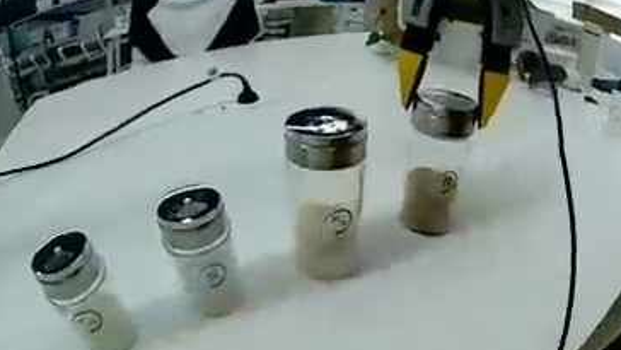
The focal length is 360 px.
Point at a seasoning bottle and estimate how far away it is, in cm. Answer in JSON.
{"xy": [325, 135], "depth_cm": 21.1}
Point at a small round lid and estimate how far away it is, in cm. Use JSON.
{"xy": [442, 113], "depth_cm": 24.9}
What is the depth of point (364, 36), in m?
1.192
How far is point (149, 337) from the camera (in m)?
0.243
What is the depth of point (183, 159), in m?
0.459
